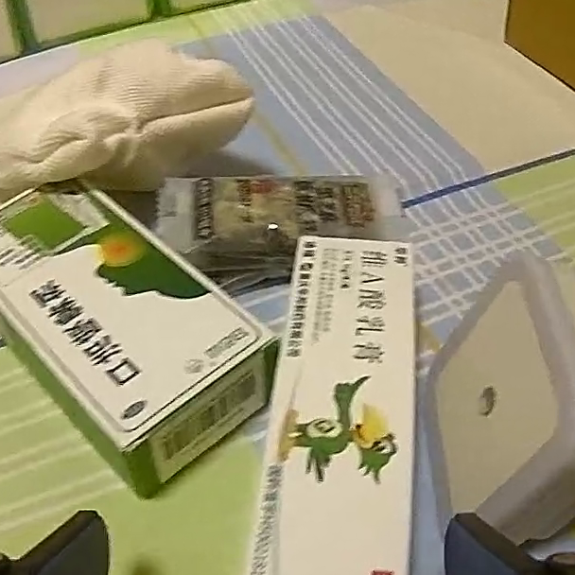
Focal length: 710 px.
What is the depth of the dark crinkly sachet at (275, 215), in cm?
26.6
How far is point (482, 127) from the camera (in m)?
0.31
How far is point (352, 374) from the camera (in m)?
0.19
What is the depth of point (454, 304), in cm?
24.5
